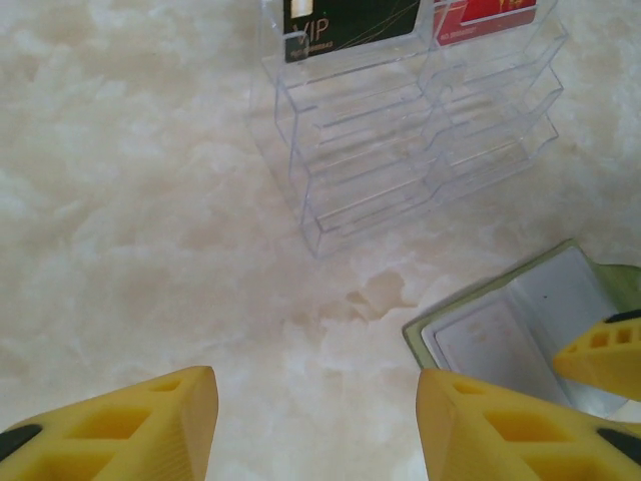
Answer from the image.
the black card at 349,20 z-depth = 8.0in
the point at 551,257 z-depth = 11.1in
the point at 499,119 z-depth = 12.5in
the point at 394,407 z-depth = 8.9in
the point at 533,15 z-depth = 9.8in
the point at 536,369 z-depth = 9.5in
